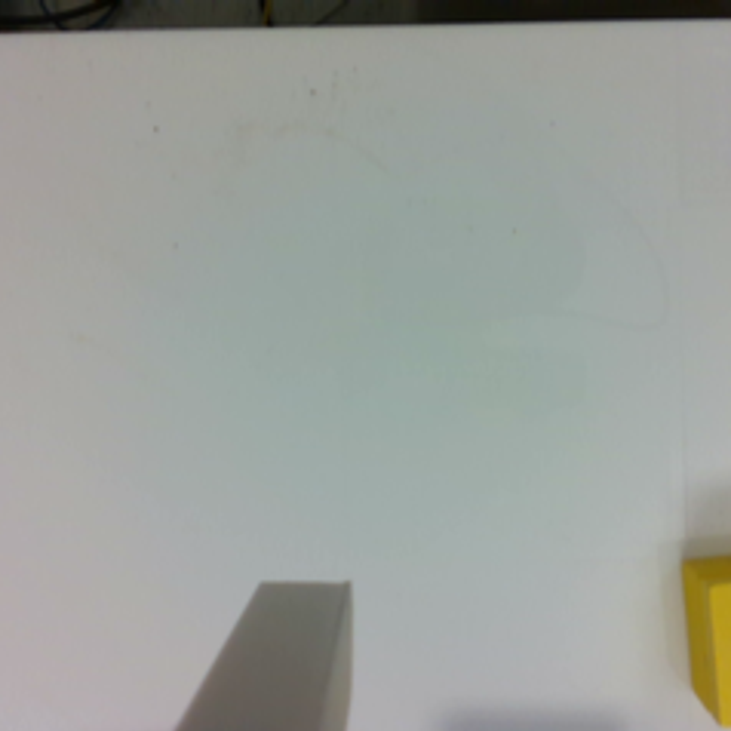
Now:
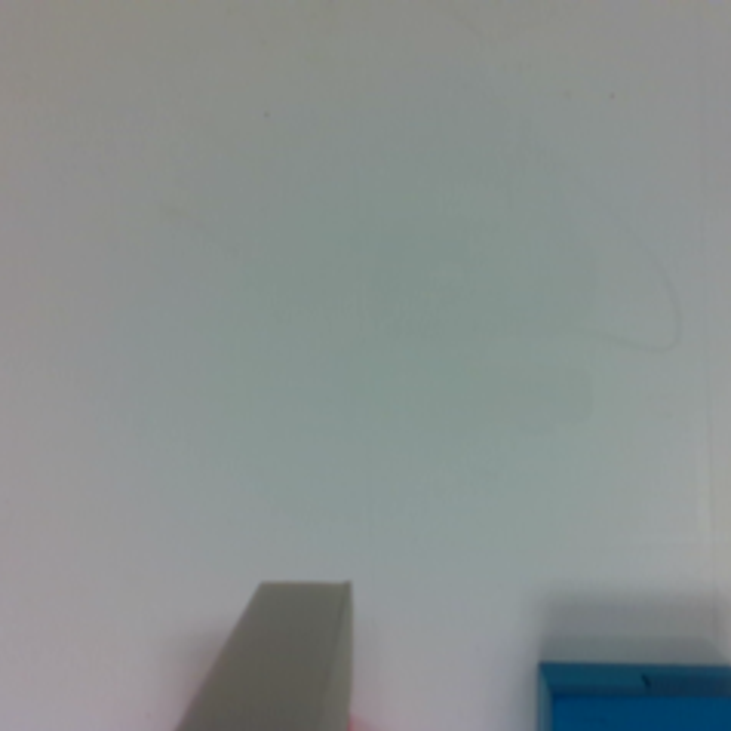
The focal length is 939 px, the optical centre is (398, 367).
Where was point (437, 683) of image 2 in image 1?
out of view
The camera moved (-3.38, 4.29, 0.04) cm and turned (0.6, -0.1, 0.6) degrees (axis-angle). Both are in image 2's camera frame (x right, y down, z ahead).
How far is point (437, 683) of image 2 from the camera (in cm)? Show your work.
Same point in image 1: out of view, so can't triangulate
Depth by eye ≈ 35.2 cm
